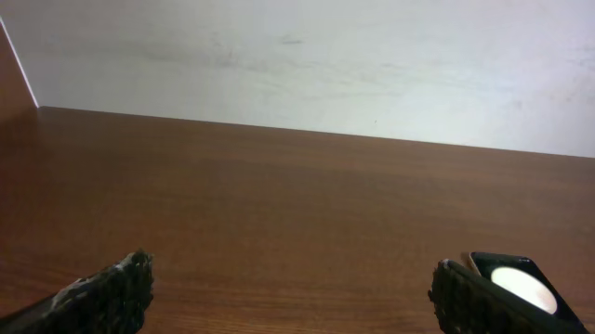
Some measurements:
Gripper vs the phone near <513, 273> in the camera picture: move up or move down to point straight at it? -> down
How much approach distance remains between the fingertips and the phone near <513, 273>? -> around 169 millimeters
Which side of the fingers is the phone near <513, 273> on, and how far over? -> 233 millimeters to the right
